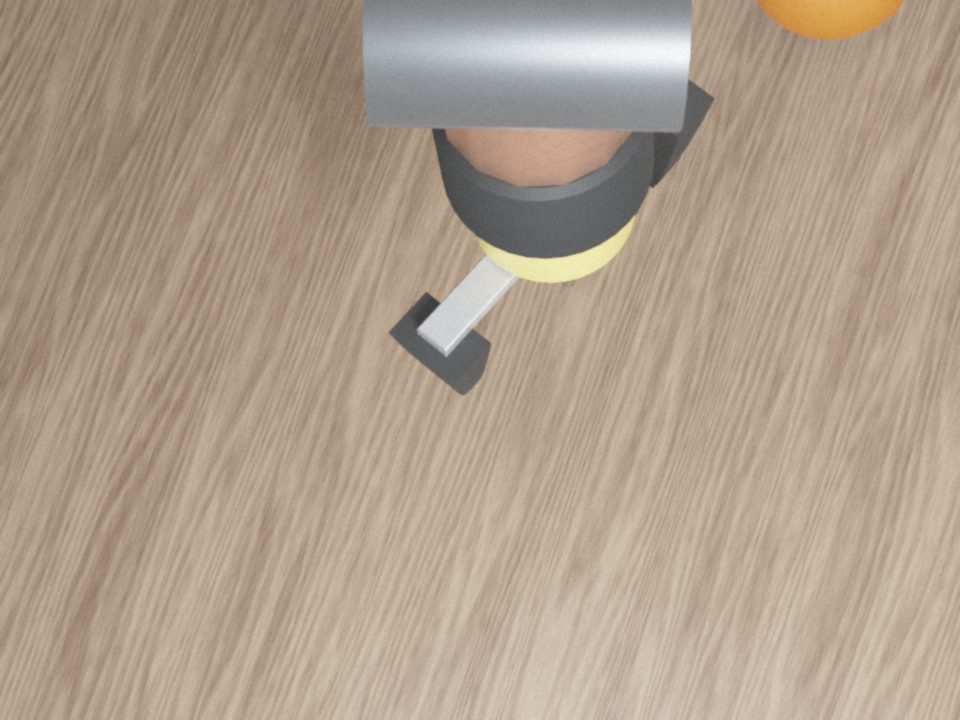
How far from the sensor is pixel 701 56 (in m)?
1.146

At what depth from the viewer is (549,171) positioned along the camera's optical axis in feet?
2.680

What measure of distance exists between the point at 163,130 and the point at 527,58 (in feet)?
1.407

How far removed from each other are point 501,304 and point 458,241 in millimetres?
33

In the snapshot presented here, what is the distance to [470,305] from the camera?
35.78 inches

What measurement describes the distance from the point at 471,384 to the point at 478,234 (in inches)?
3.46

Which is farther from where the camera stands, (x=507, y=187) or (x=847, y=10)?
(x=847, y=10)

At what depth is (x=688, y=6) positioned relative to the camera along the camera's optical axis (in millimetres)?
732

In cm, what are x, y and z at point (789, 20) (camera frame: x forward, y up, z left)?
(110.7, 14.1, -12.8)

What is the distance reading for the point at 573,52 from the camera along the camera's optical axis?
2.421 feet

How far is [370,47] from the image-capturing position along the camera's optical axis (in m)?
0.738

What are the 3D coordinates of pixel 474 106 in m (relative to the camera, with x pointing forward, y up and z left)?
(0.754, 0.072, 0.002)

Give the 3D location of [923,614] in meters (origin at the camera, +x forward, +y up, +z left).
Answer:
(1.103, -0.105, -0.183)

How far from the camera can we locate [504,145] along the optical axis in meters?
0.802

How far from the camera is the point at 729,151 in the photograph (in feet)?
3.735

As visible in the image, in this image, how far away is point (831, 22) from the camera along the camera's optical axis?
43.30 inches

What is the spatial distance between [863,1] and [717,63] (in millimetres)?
79

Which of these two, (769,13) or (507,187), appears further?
(769,13)

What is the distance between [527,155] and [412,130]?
34.0 cm

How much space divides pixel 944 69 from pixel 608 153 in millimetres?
364
